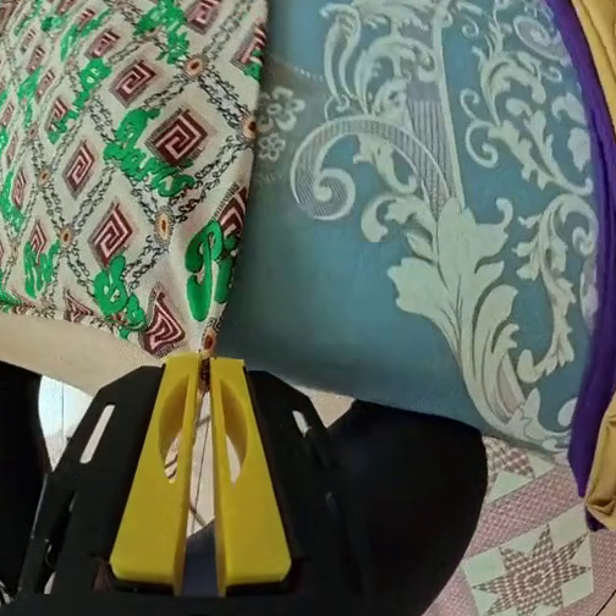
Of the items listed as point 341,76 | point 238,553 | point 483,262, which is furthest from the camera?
point 341,76

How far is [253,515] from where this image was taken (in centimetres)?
6.3

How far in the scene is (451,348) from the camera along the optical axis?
0.606 ft

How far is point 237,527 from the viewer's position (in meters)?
0.060

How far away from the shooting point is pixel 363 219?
20.5cm

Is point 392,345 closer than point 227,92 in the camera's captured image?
Yes

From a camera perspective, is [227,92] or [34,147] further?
[34,147]

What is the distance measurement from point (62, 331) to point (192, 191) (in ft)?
0.571

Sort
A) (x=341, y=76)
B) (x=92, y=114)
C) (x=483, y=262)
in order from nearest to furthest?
(x=483, y=262)
(x=341, y=76)
(x=92, y=114)

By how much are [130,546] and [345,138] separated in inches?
9.10

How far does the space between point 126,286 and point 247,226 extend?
4.18 inches

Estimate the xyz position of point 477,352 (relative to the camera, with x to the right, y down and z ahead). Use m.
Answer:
(0.093, 0.020, 0.181)

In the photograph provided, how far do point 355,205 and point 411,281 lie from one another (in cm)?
5.5

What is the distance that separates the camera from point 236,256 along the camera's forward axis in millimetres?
219

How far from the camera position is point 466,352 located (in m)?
0.182

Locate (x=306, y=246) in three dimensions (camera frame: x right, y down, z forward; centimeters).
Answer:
(0.0, -3.8, 21.3)

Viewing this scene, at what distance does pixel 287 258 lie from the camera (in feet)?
0.708

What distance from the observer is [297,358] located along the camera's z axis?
8.41 inches

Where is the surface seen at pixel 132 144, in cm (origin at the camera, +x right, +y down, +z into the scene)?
(-13.2, -14.0, 24.3)

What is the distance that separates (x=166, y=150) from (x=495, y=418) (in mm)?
279

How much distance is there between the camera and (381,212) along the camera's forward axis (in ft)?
0.664

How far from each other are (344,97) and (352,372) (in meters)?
0.177

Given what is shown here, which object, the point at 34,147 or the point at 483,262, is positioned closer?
the point at 483,262
